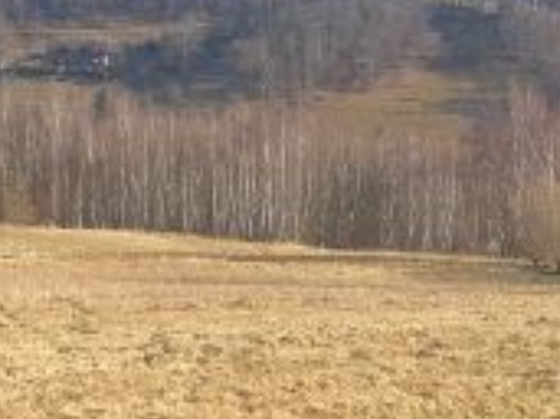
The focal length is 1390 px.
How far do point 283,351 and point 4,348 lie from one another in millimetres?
4757

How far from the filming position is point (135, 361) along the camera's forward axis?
2193 centimetres

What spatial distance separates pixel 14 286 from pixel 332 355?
1808 cm

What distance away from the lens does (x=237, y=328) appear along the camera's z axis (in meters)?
28.1

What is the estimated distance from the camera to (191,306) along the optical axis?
3488cm

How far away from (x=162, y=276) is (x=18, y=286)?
9724mm

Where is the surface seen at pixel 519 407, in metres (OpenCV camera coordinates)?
(3.13, 2.61, 18.57)

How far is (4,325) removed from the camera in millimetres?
28270

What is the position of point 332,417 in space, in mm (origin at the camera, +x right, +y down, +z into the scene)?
(642, 2601, 17477)

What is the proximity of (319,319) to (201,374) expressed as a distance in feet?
34.2

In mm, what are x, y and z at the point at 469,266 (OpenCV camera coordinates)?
(8120, 2469, 60494)

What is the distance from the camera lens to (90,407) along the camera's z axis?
1740 centimetres

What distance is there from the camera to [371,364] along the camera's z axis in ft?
72.6

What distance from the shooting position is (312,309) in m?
34.2

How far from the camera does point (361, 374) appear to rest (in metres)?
20.9

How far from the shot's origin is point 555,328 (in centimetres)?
2835
